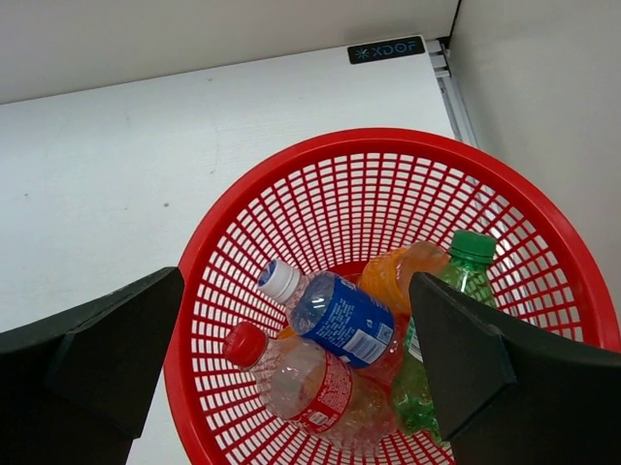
Tell me the sideways distance I'd have to cover to line up with the green bottle at (x=466, y=266). Answer in cm.
11cm right

how far to the red-label bottle at (x=310, y=383) from the fingertips
Answer in cm.
14cm

would 10cm of forward travel leave the gripper short of the green bottle at (x=466, y=266)
(Y/N)
N

Please estimate the fingertips' distance from the bin at (x=388, y=139). Answer in cm.
15cm

What is the projected distance from the fingertips to the orange bottle at (x=403, y=271) along the approach direction? Answer in cm.
10cm

How distant is the blue-label bottle at (x=344, y=320) from the gripper fingertips? Answer in cm.
15cm

